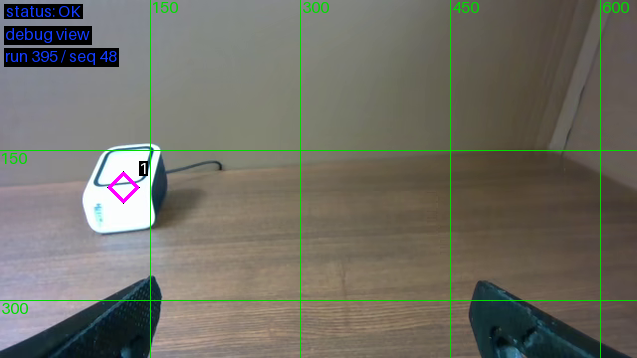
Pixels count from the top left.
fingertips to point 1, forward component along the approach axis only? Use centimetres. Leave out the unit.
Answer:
32
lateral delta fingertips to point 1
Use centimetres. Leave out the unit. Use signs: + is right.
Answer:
-26
